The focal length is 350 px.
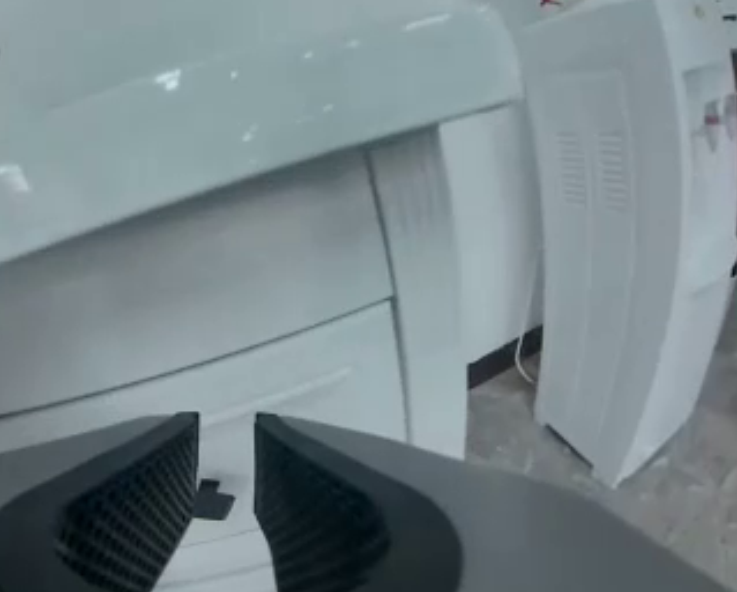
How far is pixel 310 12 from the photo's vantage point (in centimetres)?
51.7

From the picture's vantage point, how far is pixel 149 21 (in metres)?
0.40

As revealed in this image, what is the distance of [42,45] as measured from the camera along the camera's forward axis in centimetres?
31.5

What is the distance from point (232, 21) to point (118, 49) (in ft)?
0.68

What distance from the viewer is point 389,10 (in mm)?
580

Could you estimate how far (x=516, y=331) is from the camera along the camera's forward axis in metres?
1.02

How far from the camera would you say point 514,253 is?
0.91 m

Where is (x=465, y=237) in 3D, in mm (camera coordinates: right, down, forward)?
(220, -127, 823)

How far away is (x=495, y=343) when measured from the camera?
3.259 ft

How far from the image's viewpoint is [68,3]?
1.017ft

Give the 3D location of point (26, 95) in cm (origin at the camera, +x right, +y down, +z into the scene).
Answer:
(-54.8, -33.9, 33.2)

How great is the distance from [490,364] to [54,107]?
1.20 m

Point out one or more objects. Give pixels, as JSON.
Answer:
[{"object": "small dark handle", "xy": [211, 496]}, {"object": "white water dispenser", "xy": [622, 195]}]
